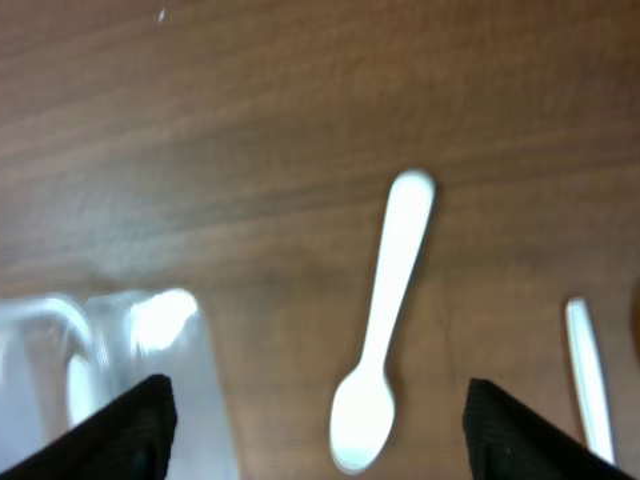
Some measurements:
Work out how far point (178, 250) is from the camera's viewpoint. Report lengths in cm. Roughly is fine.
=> ~26 cm
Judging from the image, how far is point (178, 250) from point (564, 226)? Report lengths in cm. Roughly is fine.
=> ~21 cm
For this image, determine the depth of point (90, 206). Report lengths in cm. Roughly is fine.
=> ~27 cm
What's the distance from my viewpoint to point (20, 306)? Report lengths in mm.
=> ~286 mm
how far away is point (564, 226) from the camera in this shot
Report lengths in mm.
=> ~214 mm
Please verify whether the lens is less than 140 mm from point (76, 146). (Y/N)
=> N
